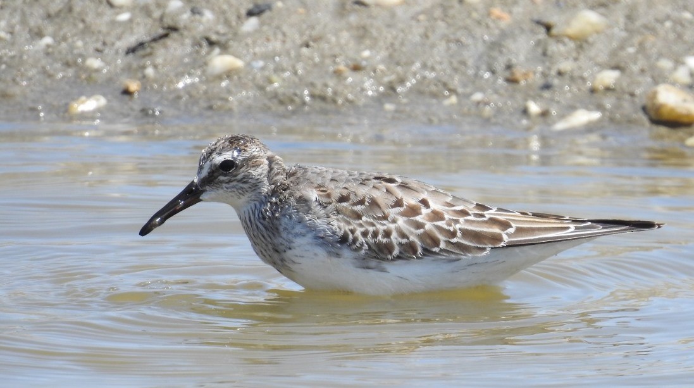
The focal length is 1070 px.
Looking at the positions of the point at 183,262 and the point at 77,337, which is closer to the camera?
the point at 77,337

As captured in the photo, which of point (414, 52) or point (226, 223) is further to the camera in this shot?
point (414, 52)

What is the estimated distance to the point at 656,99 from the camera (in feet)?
41.7

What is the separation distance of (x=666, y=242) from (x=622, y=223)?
5.00 ft

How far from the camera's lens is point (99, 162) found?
11.2 metres

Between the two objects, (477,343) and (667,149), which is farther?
(667,149)

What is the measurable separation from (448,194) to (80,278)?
8.98 ft

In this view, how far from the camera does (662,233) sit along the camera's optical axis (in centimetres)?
905

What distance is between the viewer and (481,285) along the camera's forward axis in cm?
763

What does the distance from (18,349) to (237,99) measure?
7.90m

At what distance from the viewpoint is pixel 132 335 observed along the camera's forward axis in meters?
6.23

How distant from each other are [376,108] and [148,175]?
3.57 meters

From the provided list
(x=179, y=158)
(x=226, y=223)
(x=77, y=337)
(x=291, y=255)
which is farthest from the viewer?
(x=179, y=158)

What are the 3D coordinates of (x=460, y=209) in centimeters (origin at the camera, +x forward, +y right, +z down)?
(769, 82, 11)

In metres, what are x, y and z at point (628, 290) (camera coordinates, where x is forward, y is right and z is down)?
(7.58, 2.00, 0.68)

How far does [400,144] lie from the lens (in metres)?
12.2

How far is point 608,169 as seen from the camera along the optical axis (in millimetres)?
11250

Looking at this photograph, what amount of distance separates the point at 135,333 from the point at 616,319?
2982 millimetres

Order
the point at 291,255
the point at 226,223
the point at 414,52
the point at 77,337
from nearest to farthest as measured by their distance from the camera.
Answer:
1. the point at 77,337
2. the point at 291,255
3. the point at 226,223
4. the point at 414,52

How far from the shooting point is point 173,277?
25.6 ft

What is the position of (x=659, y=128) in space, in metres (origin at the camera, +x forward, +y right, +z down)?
(12.71, 3.72, -0.78)

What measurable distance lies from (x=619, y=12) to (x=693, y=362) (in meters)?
9.08

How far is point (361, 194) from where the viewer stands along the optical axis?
756 centimetres
